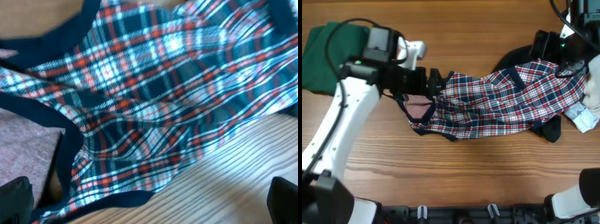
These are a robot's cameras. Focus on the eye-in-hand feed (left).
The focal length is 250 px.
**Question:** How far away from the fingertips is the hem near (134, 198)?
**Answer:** Around 20.7 cm, I'd say.

